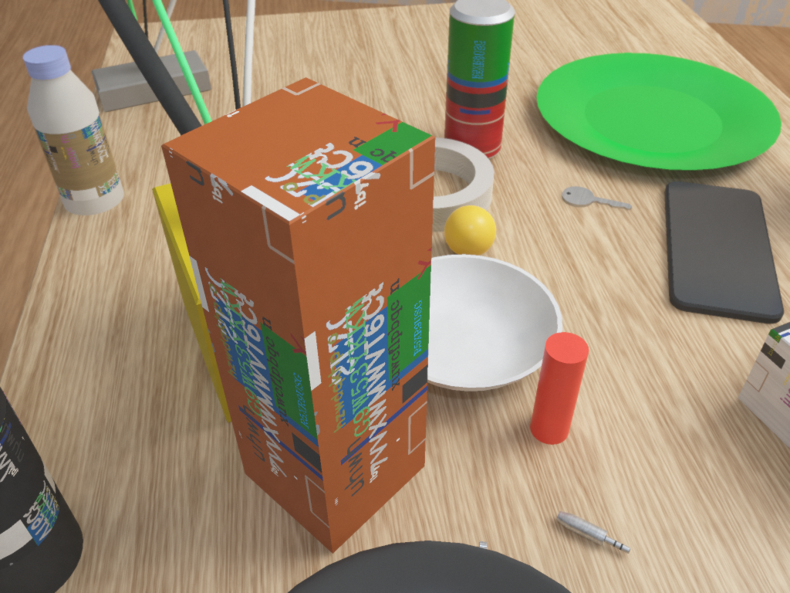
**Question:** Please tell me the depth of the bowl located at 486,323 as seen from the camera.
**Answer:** 0.521 meters

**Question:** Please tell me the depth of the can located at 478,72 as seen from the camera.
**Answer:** 0.615 meters

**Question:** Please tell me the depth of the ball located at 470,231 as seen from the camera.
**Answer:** 0.552 meters

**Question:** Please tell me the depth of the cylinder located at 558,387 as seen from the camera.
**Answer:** 0.415 meters

